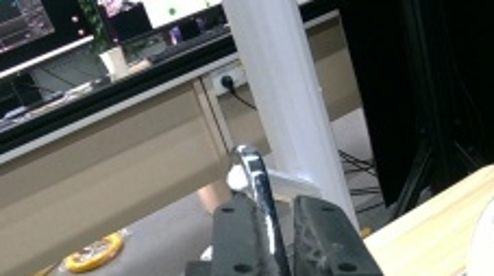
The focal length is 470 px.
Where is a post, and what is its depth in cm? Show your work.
Pixel: (277, 61)
Edges: (252, 99), (317, 80)
Size in the image = √((317 − 252)² + (99 − 80)²) = 68 px
Real size ≈ 2.1 cm
Distance = focal length × real size ÷ size in the image = 470 × 2.1 ÷ 68 = 14.5 cm
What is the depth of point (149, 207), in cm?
168.9
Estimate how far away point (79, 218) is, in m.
1.59
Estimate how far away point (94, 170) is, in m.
1.56
